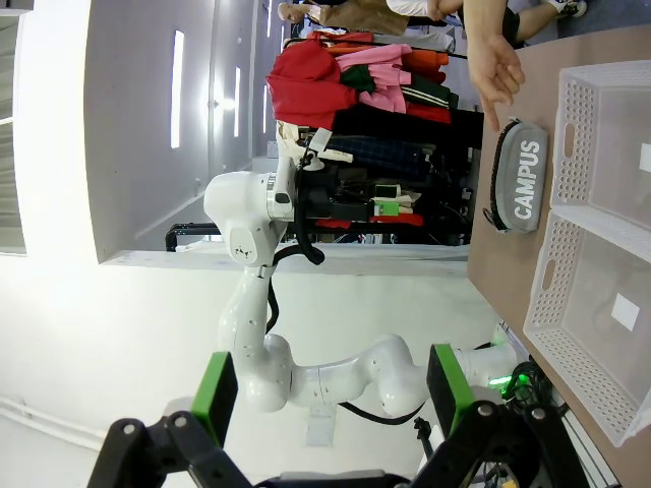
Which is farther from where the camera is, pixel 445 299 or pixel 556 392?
pixel 445 299

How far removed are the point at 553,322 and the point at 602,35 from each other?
47.9 cm

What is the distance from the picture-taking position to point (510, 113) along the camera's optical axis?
0.713 m

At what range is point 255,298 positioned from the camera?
0.698 metres

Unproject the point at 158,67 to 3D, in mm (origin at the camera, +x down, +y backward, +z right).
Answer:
(-1424, -2413, -1313)

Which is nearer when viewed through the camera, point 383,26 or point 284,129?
point 284,129

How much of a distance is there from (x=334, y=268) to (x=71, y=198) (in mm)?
1586

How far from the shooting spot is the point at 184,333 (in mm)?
2034

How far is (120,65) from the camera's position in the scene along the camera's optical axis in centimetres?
188.9

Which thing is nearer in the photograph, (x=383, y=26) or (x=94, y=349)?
(x=94, y=349)

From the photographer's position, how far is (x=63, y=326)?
6.787 ft

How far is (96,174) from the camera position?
182.4cm

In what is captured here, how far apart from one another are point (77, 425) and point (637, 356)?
357.6 centimetres

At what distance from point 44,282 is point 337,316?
1.959 m

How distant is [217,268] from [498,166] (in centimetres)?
161.5

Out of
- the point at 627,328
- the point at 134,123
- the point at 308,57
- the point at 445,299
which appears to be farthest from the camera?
the point at 134,123

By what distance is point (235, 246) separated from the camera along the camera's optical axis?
0.654 m

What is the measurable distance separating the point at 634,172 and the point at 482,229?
1.691ft

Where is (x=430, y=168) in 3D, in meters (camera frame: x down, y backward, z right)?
(-0.445, -1.902, 0.556)

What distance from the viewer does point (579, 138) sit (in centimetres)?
44.3

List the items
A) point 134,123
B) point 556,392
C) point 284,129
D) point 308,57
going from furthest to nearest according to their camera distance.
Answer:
point 134,123 → point 284,129 → point 308,57 → point 556,392

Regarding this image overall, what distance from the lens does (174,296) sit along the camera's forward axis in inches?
77.08

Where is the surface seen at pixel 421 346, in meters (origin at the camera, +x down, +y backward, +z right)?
(0.560, -2.079, 0.555)
